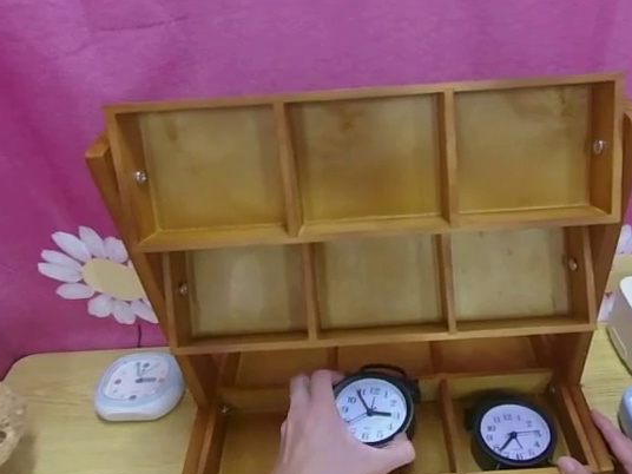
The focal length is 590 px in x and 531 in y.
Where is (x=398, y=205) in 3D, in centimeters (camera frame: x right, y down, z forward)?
(7.3, -3.1, 51.7)

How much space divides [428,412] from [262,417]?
0.192 meters

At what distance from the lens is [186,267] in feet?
1.978

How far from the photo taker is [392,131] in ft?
1.613

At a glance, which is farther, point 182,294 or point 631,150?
point 182,294

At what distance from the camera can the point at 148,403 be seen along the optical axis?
2.330 feet

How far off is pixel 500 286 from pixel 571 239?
86 mm

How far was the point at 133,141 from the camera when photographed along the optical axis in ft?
1.632

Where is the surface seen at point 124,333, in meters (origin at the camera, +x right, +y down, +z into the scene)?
(-0.255, 0.143, 0.827)

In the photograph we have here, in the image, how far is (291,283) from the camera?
598 mm

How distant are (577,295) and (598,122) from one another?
0.190 metres

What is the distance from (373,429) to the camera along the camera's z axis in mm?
562

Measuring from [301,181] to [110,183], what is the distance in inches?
5.98

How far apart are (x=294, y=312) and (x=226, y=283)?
76mm

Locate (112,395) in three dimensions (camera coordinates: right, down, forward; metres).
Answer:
(-0.237, 0.206, 0.727)

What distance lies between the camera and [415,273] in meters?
0.581

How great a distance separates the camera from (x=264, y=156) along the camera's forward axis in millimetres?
502

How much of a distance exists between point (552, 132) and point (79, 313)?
0.635m

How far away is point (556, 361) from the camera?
0.642 metres
